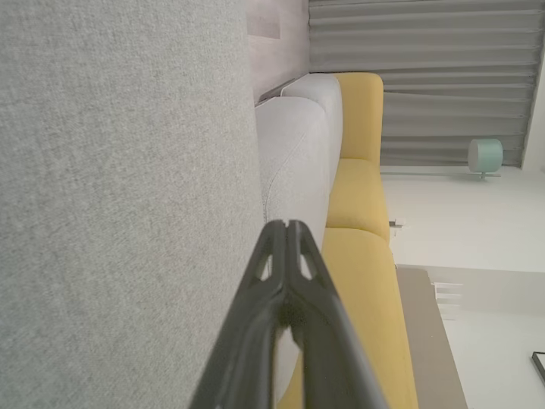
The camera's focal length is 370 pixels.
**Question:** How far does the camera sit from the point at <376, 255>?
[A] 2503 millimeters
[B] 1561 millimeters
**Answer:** B

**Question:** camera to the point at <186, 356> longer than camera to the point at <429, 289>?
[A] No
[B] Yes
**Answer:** A

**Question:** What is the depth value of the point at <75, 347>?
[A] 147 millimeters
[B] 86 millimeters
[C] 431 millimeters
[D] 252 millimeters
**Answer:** A

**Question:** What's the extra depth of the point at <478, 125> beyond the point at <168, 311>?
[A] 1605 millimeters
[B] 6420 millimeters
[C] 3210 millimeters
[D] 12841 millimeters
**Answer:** C

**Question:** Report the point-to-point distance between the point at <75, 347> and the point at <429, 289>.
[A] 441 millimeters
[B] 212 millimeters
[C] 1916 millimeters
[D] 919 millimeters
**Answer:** C

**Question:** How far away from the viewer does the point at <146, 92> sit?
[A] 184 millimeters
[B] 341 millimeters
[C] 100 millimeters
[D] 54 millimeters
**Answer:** A

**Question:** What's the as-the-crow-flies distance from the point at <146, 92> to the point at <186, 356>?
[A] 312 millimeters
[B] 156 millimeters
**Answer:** B

